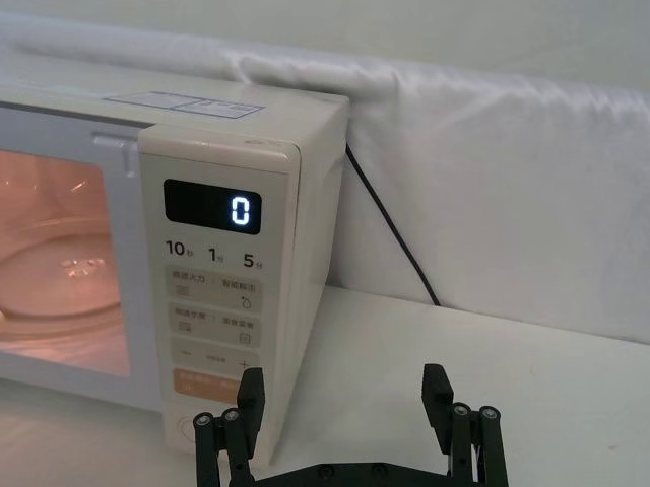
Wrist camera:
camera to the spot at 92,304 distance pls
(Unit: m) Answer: 0.379 metres
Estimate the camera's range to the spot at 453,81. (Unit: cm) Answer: 42.6 centimetres
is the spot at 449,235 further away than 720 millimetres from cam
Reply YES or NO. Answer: NO
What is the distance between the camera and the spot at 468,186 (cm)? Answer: 47.0 centimetres
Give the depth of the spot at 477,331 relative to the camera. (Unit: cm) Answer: 51.3 centimetres
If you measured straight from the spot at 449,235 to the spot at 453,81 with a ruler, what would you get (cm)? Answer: 18.2 centimetres
